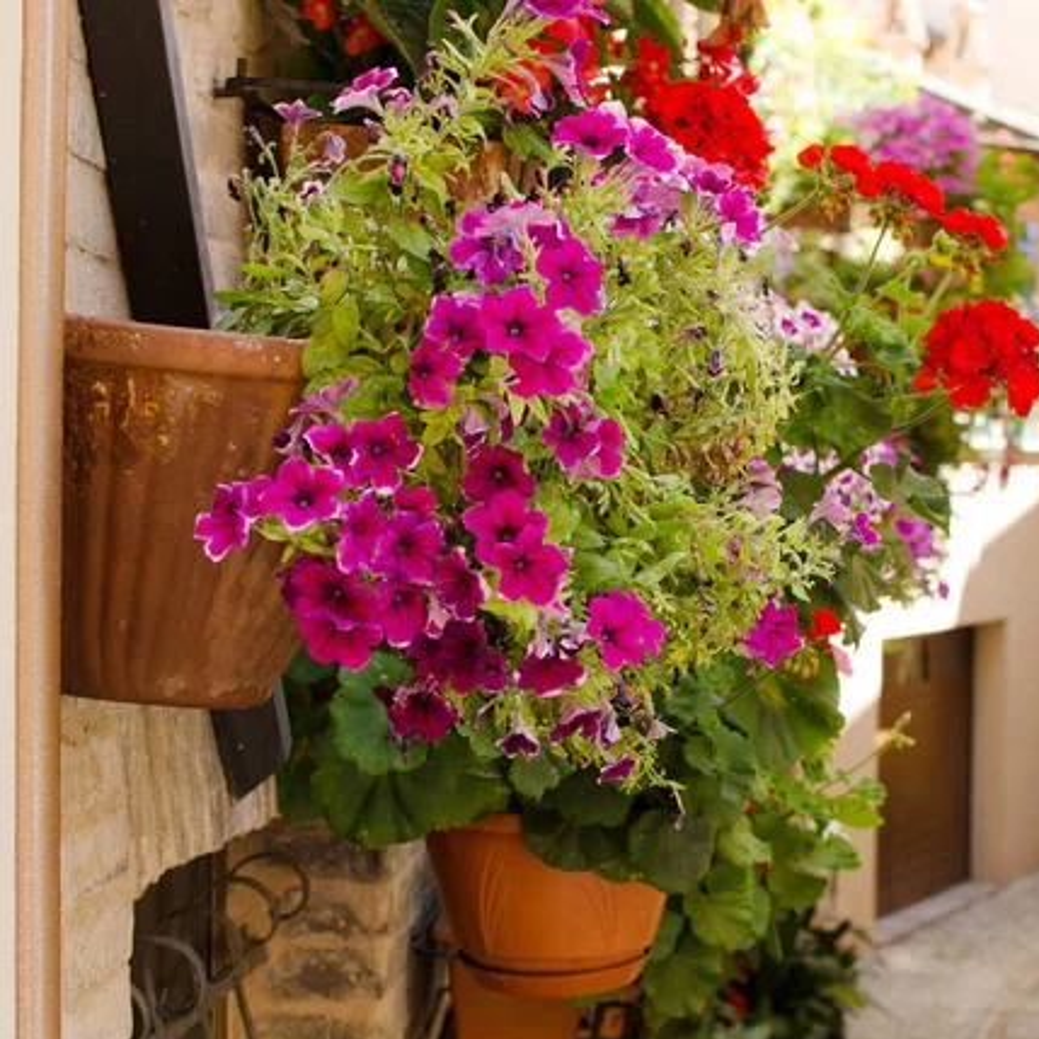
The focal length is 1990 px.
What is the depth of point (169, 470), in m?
1.63
